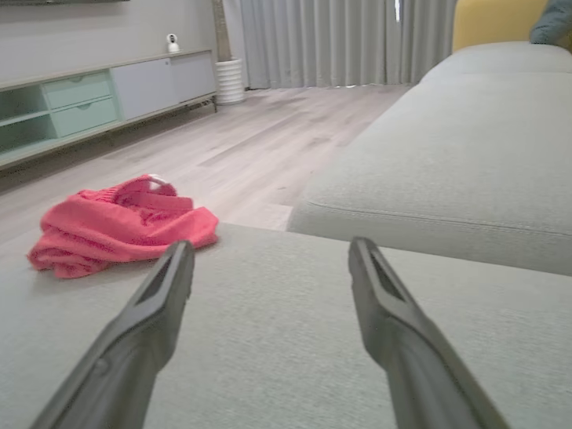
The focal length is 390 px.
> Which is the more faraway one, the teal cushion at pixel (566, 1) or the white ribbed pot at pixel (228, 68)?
The farther one is the white ribbed pot.
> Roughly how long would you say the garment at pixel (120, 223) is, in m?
0.168 metres or so.
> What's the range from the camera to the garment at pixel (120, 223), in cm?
About 38.2 centimetres from the camera.
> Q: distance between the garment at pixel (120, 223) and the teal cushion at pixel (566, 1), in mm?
roughly 2254 millimetres
